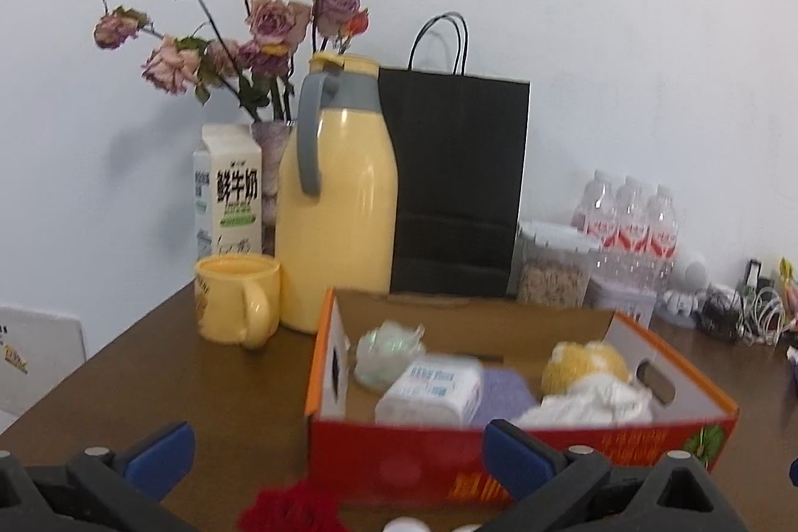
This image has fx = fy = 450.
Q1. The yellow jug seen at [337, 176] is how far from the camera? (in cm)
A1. 45.2

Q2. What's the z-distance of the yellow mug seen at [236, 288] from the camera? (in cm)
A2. 44.9

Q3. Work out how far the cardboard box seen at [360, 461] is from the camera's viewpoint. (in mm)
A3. 247

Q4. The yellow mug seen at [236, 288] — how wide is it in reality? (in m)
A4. 0.091

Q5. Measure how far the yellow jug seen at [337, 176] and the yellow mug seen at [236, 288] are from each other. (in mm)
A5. 154

